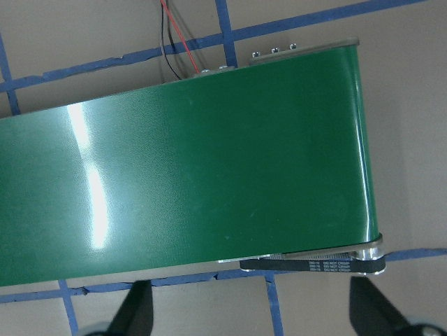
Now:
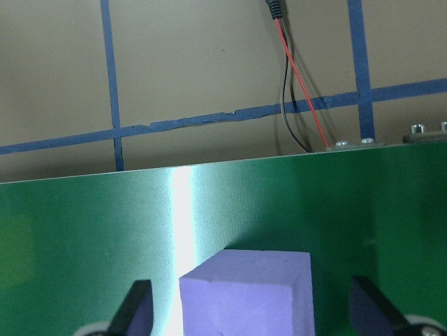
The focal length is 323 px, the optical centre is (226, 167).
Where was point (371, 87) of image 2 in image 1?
[232, 29]
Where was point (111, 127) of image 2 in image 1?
[3, 81]
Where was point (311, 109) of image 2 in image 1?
[186, 50]
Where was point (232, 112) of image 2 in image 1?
[120, 57]
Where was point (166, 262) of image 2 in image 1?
[74, 188]
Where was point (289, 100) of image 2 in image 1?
[168, 43]
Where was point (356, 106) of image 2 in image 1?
[222, 45]
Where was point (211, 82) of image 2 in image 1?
[98, 30]
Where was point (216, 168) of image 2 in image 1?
[106, 101]
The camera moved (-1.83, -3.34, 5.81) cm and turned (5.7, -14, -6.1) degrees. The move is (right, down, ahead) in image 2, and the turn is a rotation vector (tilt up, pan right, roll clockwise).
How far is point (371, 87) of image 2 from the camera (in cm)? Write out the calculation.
Match in image 1: (232, 29)
Lens distortion: small
With the camera's turn undone = (232, 29) rotated by (-5.7, 14, 6.1) degrees = (324, 67)
Shift in x = 324 - 371 = -47 px
Pixels from centre = 324 - 226 = 98 px
Depth = (focal length · move right - pixels from centre · move ahead) / shift = (323 · (-1.83) - 98 · 5.81) / (-47) = (-591.09 - 569.38) / (-47) = -1160.47 / (-47) = 24.7 cm
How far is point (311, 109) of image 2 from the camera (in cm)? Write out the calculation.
Match in image 1: (186, 50)
Lens distortion: small
With the camera's turn undone = (186, 50) rotated by (-5.7, 14, 6.1) degrees = (276, 86)
Shift in x = 276 - 311 = -35 px
Pixels from centre = 276 - 226 = 50 px
Depth = (focal length · move right - pixels from centre · move ahead) / shift = (323 · (-1.83) - 50 · 5.81) / (-35) = (-591.09 - 290.5) / (-35) = -881.59 / (-35) = 25.2 cm
